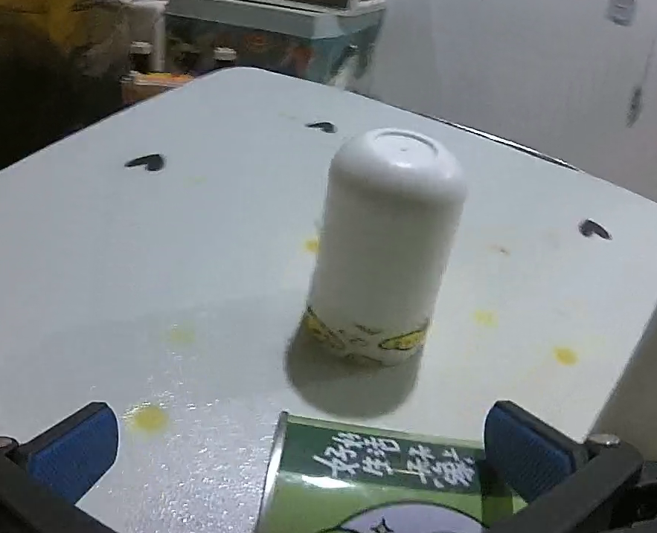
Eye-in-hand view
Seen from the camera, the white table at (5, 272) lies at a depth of 28.9 cm.
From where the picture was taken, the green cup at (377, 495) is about 13.5 cm away.
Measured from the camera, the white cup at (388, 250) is 23.8 cm away.
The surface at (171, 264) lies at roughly 31.5 cm from the camera.
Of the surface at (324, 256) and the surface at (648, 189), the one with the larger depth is the surface at (648, 189).
